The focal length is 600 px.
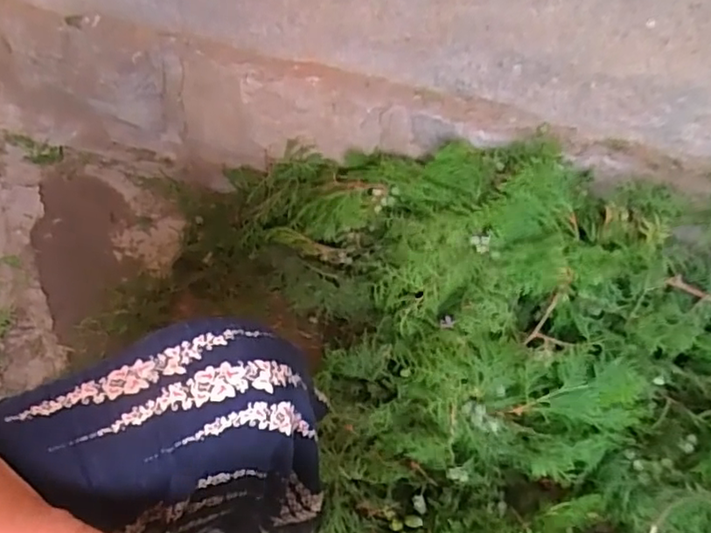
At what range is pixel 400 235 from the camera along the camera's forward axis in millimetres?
865

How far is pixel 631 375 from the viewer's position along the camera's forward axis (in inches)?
30.39

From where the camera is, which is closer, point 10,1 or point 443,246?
point 443,246

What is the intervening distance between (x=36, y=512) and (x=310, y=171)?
0.783m

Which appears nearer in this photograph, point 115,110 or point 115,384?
point 115,384

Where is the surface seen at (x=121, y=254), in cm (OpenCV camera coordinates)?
(-41.2, -2.1, 100.8)

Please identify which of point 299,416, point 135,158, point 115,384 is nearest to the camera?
point 115,384

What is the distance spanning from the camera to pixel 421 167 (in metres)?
0.951

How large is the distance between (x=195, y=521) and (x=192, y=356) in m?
0.123

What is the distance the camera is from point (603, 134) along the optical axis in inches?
36.22

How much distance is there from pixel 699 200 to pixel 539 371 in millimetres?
332

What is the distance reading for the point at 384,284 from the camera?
86.5cm

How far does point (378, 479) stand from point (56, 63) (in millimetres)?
939

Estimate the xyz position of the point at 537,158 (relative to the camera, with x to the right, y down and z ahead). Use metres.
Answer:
(0.220, -0.132, 0.820)

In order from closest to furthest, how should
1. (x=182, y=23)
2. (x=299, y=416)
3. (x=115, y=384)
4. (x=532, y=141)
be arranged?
(x=115, y=384) < (x=299, y=416) < (x=532, y=141) < (x=182, y=23)

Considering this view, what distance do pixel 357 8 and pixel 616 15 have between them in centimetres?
32.5

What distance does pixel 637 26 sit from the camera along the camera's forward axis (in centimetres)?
80.3

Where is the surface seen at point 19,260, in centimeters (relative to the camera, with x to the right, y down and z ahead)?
(-58.5, -1.1, 97.2)

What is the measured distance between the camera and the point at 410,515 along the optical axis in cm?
72.4

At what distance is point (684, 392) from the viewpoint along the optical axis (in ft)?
2.814

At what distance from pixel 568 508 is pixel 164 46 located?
0.903 m

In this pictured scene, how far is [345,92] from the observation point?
0.941 m

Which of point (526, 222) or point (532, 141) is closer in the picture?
point (526, 222)
